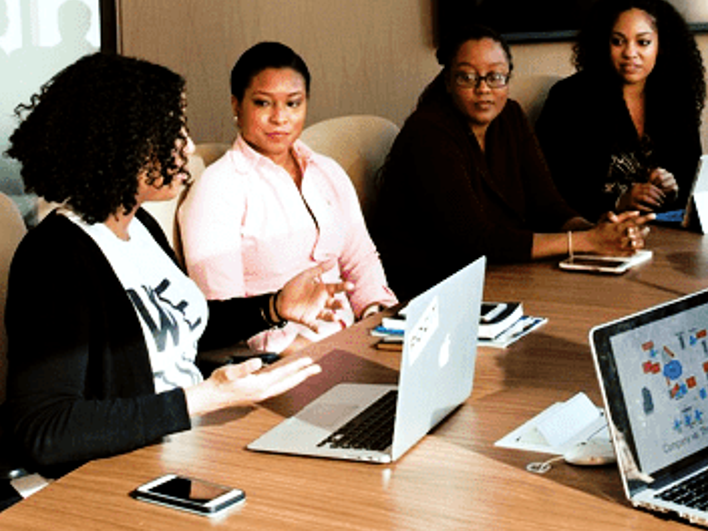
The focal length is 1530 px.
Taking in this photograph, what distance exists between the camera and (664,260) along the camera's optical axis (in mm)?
3286

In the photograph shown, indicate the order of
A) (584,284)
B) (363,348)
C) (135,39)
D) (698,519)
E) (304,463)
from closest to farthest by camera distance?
(698,519) < (304,463) < (363,348) < (584,284) < (135,39)

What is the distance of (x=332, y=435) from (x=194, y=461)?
0.60 feet

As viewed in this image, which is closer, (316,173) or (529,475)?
(529,475)

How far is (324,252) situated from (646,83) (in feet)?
4.87

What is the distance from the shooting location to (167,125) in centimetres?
244

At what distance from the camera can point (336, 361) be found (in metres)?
2.45

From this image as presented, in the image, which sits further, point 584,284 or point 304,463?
point 584,284

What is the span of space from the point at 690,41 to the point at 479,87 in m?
1.05

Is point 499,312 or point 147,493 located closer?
point 147,493

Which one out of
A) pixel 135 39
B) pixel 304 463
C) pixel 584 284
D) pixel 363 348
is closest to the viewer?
pixel 304 463

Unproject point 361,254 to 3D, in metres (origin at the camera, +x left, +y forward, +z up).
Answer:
(-0.02, 3.45, 0.03)

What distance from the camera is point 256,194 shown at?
129 inches

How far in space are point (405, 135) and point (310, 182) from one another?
0.46 meters

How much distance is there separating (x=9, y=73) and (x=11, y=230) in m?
2.23

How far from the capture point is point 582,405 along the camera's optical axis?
207 cm

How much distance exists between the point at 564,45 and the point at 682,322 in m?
3.73

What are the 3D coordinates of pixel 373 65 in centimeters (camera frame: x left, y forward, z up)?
(-7, 519, 68)

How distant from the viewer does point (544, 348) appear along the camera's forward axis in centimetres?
248

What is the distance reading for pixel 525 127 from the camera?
13.5ft

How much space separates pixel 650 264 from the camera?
10.7 feet

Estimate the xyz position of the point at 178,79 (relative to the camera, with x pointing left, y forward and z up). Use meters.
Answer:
(0.28, 2.52, 0.30)

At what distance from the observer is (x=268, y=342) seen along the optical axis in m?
3.11
